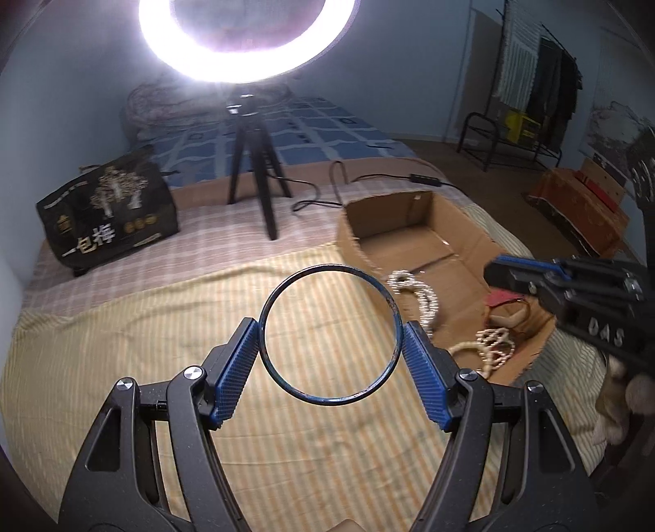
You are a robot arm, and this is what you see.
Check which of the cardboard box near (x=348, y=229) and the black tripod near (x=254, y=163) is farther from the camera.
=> The black tripod.
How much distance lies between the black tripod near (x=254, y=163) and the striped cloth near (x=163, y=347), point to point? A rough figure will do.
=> 0.25 m.
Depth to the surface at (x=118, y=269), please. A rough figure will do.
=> 0.28 m.
